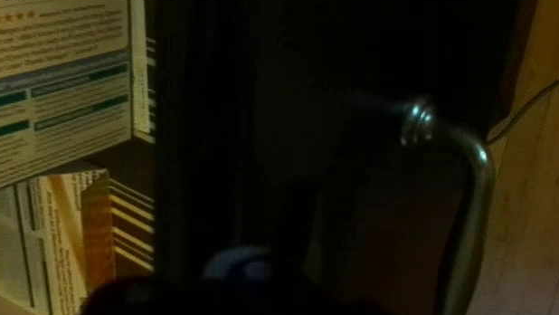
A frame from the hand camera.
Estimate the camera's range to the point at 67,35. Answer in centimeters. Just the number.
35.1
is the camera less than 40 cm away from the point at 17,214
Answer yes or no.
no
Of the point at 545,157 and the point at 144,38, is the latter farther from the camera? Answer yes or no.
no
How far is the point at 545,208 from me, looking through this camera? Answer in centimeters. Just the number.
134.2
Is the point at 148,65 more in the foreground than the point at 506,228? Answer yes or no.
yes
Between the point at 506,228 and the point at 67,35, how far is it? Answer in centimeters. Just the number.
124.1
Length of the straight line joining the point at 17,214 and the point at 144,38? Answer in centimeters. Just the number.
20.7
